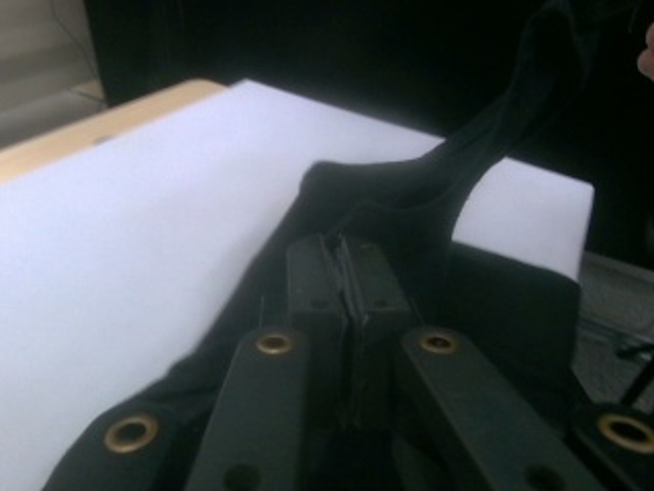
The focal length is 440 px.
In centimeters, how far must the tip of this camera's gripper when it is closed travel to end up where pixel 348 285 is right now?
2.2

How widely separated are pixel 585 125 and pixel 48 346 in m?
1.32

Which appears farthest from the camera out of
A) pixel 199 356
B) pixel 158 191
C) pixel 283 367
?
pixel 158 191

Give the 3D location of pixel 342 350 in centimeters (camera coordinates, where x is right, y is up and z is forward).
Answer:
(0.3, -2.0, 8.5)

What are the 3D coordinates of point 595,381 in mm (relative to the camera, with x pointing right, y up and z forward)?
(663, -338, 1156)

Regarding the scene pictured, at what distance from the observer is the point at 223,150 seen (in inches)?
19.67

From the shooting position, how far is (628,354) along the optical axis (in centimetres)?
123.2

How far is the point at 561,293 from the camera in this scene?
37.1cm

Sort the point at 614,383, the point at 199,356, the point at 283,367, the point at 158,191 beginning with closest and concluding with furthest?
the point at 283,367
the point at 199,356
the point at 158,191
the point at 614,383

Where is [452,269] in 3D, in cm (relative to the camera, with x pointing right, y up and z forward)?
(10.3, -2.0, 37.8)

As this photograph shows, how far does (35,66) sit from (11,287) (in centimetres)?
151.7

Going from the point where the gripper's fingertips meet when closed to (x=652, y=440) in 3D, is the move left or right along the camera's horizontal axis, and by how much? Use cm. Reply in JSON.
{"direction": "right", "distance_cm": 3.7}

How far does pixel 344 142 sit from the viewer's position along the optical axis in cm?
54.9

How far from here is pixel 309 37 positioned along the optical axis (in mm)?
1270

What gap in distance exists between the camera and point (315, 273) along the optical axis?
3.81 inches

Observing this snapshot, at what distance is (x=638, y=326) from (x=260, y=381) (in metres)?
1.56

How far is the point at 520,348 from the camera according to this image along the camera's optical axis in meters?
0.32

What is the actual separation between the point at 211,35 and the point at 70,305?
1320 millimetres

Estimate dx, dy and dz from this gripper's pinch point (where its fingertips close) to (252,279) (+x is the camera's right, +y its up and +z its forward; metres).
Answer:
(-0.057, -0.019, 0.220)

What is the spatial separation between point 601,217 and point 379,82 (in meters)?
0.75

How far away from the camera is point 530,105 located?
240 mm

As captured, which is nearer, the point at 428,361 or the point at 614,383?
the point at 428,361

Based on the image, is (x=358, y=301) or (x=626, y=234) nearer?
(x=358, y=301)

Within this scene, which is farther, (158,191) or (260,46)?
(260,46)

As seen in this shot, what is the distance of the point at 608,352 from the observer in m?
1.23

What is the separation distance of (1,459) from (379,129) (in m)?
0.52

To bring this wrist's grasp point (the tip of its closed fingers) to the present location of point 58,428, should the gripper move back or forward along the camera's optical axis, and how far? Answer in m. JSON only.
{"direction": "forward", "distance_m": 0.117}
